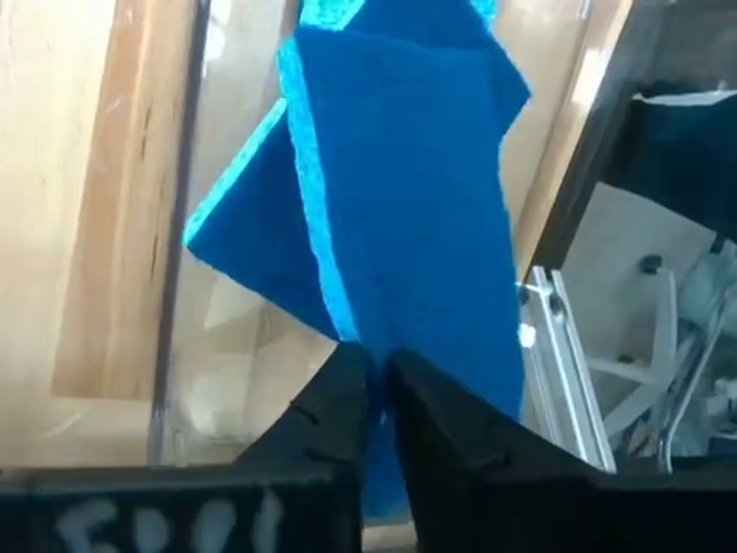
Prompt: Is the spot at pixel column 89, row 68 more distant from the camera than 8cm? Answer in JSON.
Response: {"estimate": true}

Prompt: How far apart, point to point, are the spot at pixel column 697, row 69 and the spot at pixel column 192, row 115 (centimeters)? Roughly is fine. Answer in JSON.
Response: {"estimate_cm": 23}

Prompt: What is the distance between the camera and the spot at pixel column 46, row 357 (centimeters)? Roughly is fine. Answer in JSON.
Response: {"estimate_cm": 16}

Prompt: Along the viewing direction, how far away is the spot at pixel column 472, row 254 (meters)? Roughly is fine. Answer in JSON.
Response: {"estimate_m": 0.13}

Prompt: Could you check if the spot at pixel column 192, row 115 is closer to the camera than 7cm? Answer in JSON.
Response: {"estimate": false}

